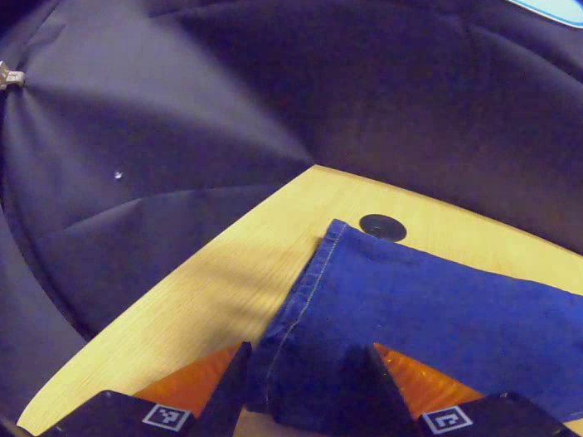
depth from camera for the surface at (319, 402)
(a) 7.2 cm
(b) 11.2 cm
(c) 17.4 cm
(b)

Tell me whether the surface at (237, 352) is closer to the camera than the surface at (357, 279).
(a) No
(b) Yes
(b)

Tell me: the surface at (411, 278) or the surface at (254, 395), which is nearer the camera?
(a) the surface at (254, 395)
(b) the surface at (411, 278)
(a)

